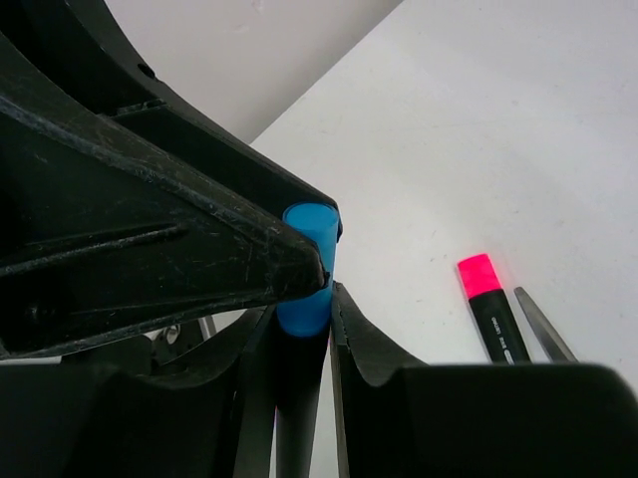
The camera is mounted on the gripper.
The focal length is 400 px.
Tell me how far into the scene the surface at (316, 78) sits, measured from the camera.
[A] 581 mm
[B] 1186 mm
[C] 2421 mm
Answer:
A
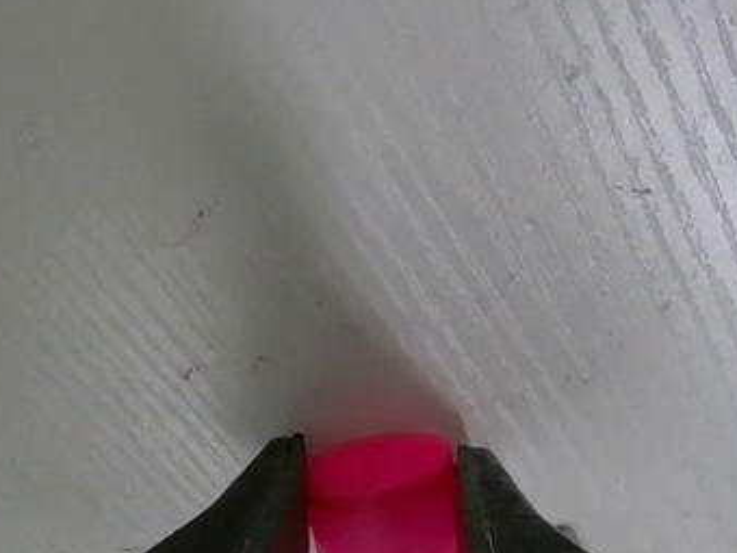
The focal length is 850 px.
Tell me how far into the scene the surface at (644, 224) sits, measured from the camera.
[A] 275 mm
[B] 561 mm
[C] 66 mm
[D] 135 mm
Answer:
D
